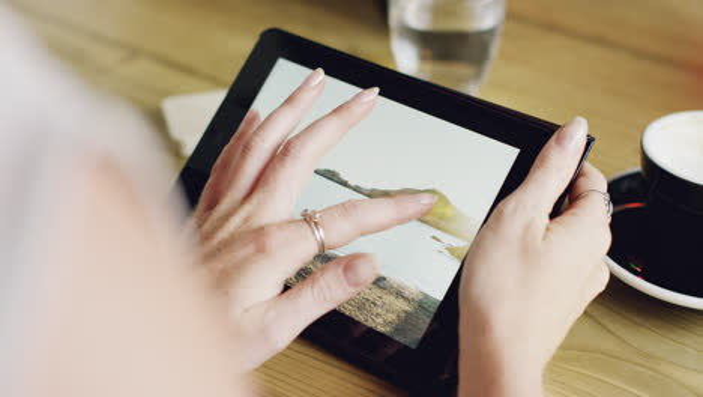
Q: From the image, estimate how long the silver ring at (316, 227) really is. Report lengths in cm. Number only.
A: 2.0
